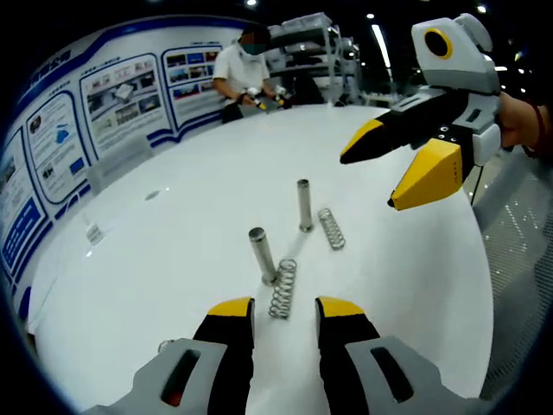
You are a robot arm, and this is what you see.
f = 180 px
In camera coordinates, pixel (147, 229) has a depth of 24.5 centimetres.
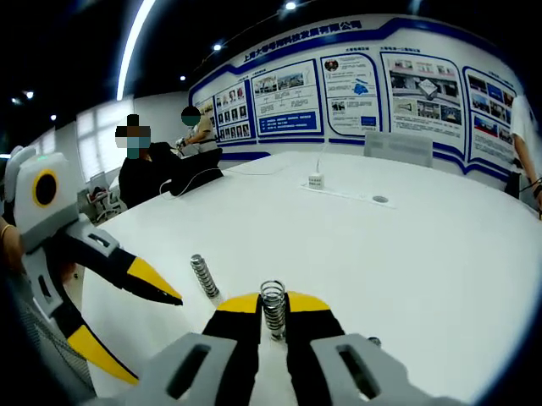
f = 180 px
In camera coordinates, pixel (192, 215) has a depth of 39.8 centimetres.
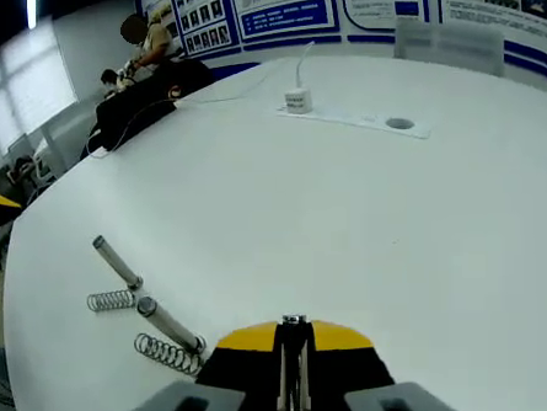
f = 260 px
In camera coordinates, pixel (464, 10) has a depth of 100.8 centimetres.
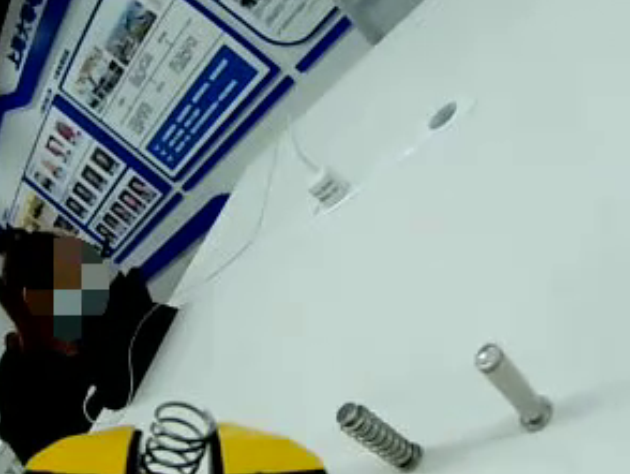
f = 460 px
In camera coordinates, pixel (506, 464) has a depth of 17.7 centimetres.
